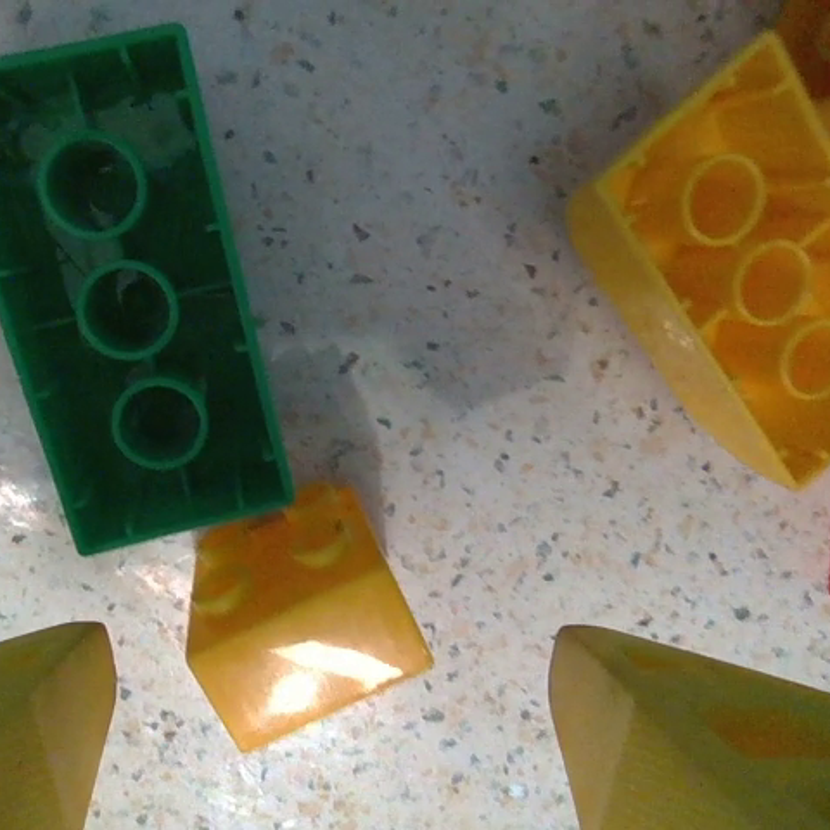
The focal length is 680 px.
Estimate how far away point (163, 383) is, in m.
0.092
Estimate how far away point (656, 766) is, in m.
0.065
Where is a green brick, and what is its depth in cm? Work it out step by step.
Pixel: (75, 146)
Endpoints: (50, 49), (165, 534)
Apparent size = √((165 − 50)² + (534 − 49)²) = 498 px
True size ≈ 6.3 cm
Distance = focal length × true size ÷ apparent size = 680 × 6.3 ÷ 498 = 8.6 cm
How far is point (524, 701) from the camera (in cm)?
14.0
